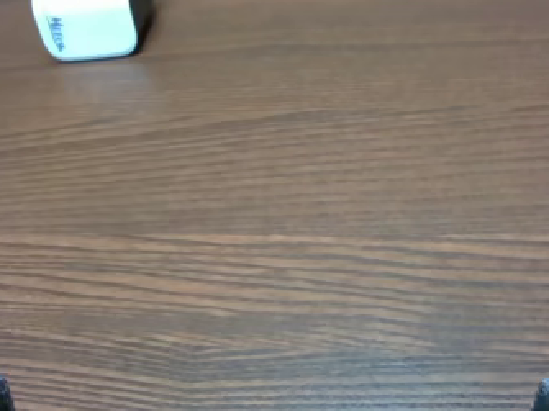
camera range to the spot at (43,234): 33.1cm
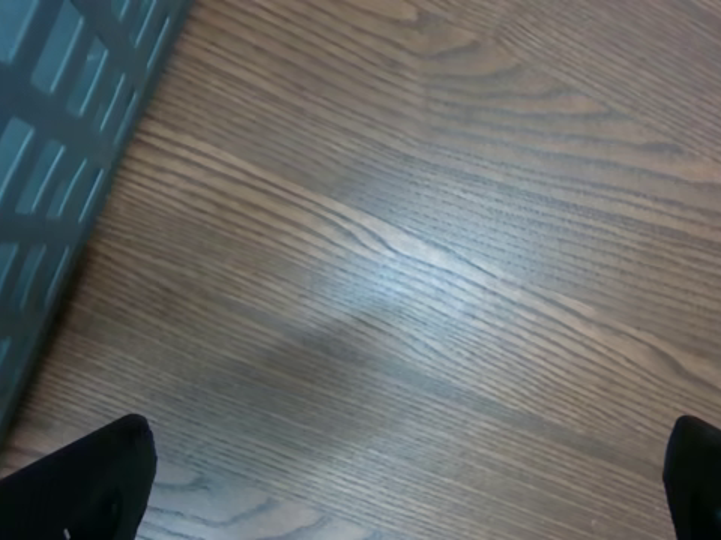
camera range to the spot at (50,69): 14.6cm
